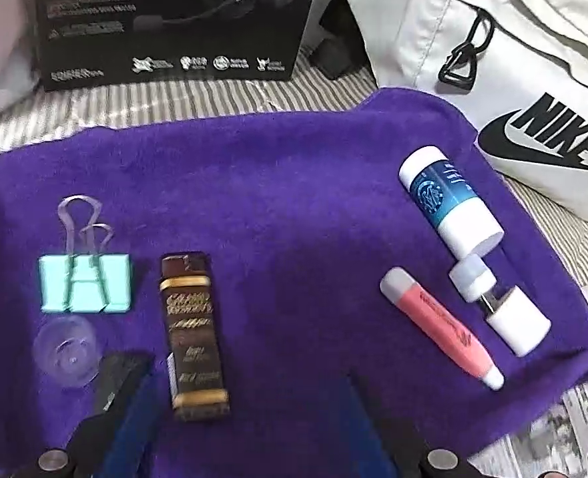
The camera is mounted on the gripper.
- The teal binder clip at (x=86, y=282) — depth? Measure in m. Roughly is fine.
- About 0.17 meters from the camera.
- Depth-wise, how much farther is the small white USB light at (x=497, y=302) than the point at (x=112, y=308)? Measure in m. Roughly is fine.
- That's about 0.04 meters.
- Depth reading at the white waist bag at (x=540, y=79)? Measure in m. Roughly is fine.
- The depth is 0.27 meters.
- Tell me the depth offset from the brown lighter at (x=193, y=339) to the pink highlighter at (x=440, y=326). Measure in m. Roughly is fine.
- It's 0.03 meters farther away.
- How far apart are the teal binder clip at (x=86, y=282) and the point at (x=92, y=19) in real space, point to point? Measure in m. Roughly is fine.
- Approximately 0.20 meters.
- Work out how far the purple towel at (x=287, y=185) is from the camera's viewpoint. Measure in m. Roughly is fine.
- About 0.25 meters.
- If you measured straight from the small white USB light at (x=497, y=302) to the white waist bag at (x=540, y=79) with a ruler, what would you get? Measure in m. Roughly is fine.
- They're about 0.19 meters apart.
- What's the straight distance from the pink highlighter at (x=440, y=326) over to the purple towel at (x=287, y=185)? Measure in m. Roughly is fine.
- Straight line: 0.12 meters.
